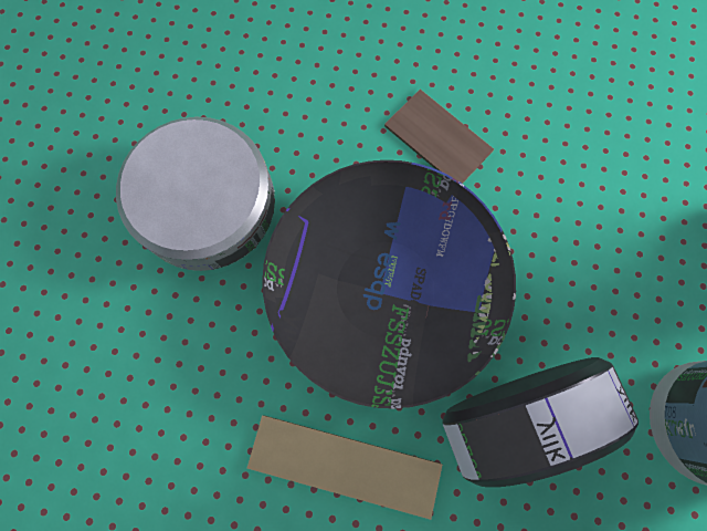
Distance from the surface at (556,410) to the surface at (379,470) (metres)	0.111
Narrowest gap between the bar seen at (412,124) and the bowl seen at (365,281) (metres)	0.026
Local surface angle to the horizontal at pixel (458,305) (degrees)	30
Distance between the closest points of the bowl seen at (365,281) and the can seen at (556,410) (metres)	0.006
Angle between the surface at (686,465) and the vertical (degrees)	1
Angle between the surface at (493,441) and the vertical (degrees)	47
